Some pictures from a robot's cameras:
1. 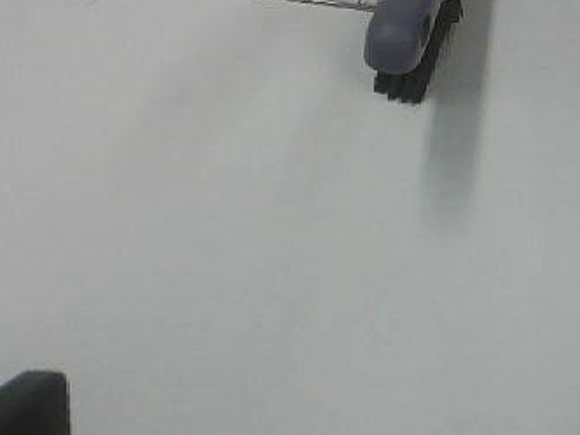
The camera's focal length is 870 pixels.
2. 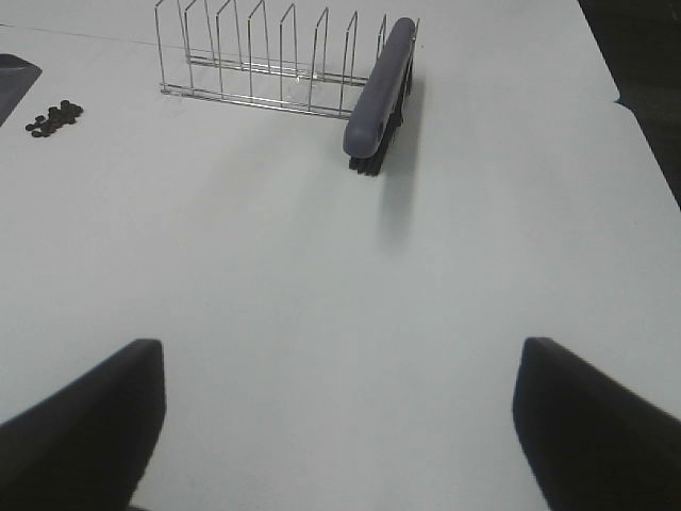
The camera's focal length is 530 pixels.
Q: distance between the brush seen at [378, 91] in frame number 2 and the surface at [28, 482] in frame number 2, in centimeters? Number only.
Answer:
42.5
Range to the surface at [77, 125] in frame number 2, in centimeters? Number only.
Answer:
59.1
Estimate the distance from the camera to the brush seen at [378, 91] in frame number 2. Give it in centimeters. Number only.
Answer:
45.7
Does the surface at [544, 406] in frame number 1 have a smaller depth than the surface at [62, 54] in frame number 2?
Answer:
Yes.
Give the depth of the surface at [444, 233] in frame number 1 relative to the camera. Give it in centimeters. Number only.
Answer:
48.3
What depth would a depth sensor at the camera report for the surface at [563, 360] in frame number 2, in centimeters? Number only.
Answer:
10.5
